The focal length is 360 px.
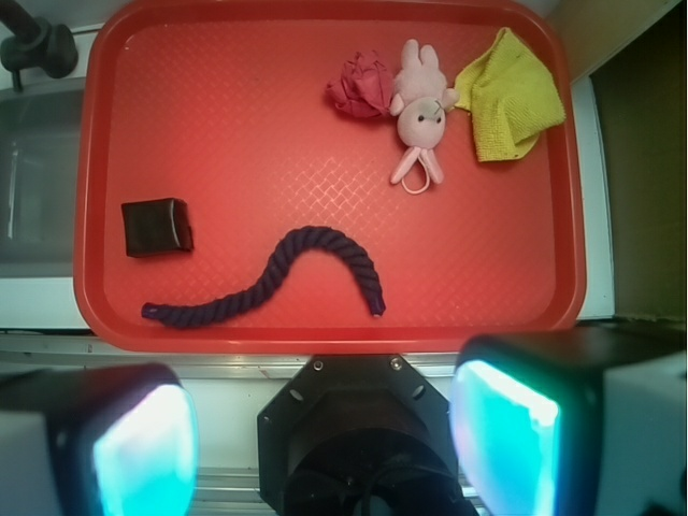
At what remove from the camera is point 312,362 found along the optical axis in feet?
0.881

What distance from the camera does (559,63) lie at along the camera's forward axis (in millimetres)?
290

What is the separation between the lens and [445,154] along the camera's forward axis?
11.45 inches

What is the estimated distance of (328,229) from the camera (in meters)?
0.275

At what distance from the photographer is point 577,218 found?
27.9 cm

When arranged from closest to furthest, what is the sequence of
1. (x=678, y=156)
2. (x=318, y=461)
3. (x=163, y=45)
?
(x=318, y=461)
(x=678, y=156)
(x=163, y=45)

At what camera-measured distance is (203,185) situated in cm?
28.8

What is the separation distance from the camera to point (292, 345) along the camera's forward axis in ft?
0.890

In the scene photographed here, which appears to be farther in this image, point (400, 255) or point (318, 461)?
point (400, 255)

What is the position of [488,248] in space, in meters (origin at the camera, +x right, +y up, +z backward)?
(0.132, 0.012, -0.287)

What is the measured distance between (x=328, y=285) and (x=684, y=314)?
0.275 metres

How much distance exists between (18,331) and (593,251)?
1.651 feet

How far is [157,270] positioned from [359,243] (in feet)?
0.541

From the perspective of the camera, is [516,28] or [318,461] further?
[516,28]

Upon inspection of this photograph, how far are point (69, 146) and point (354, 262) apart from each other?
270 mm

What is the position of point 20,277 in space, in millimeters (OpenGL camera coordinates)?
(-267, -13, -289)

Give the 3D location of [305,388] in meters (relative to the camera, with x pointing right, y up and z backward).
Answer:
(-0.016, -0.094, -0.263)

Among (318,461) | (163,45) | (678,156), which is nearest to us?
(318,461)

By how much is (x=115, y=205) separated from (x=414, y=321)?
263mm

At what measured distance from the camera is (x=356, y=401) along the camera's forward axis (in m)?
0.242

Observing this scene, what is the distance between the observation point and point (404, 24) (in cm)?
29.6

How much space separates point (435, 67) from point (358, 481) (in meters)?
0.291

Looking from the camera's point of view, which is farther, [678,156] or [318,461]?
[678,156]
